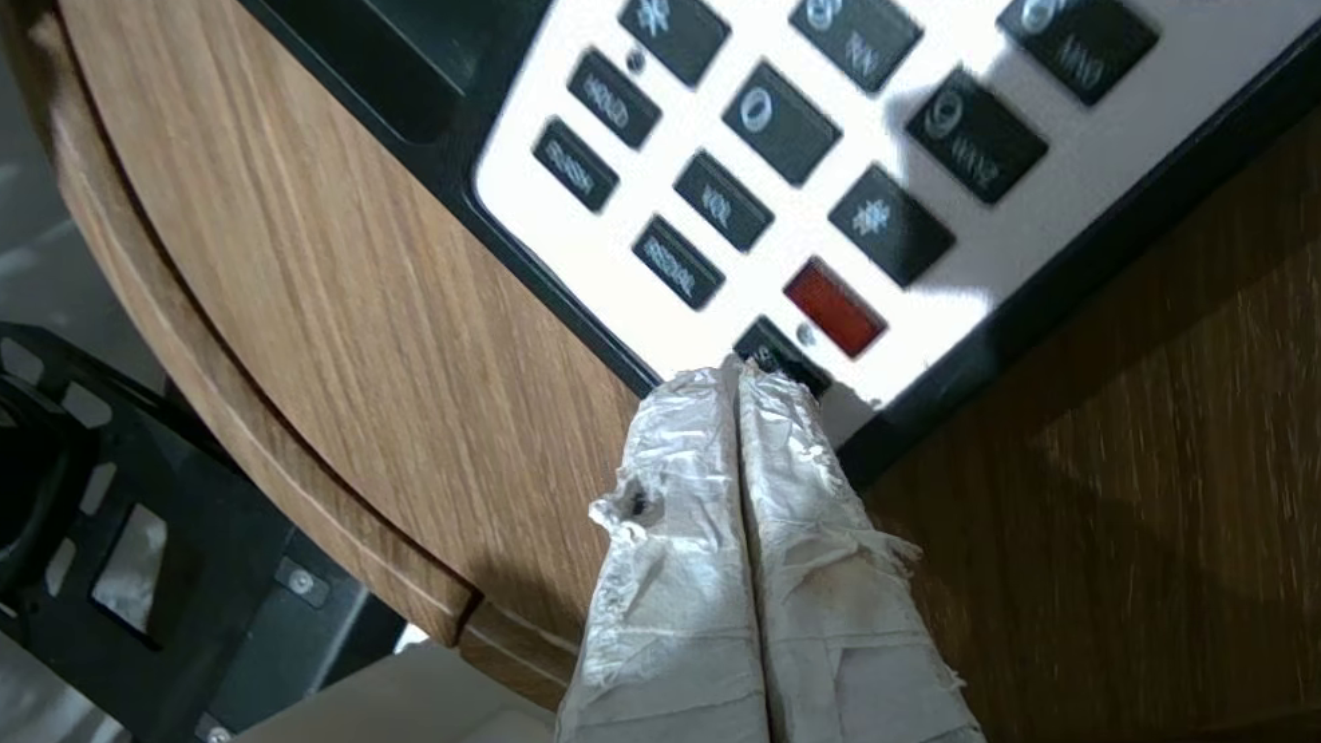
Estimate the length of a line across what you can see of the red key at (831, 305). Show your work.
Real size ≈ 1.4 cm
Edges: (798, 273), (870, 343)
Size in pixels = √((870 - 798)² + (343 - 273)²) = 100 px
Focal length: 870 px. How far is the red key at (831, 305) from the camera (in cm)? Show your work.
Depth = focal length × real size / size in pixels = 870 × 1.4 / 100 = 12.2 cm
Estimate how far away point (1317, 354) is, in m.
0.130
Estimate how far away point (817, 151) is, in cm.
11.5
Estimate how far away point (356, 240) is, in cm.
20.0
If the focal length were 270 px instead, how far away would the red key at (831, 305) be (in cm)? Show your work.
Depth = focal length × real size / size in pixels = 270 × 1.4 / 100 = 3.8 cm
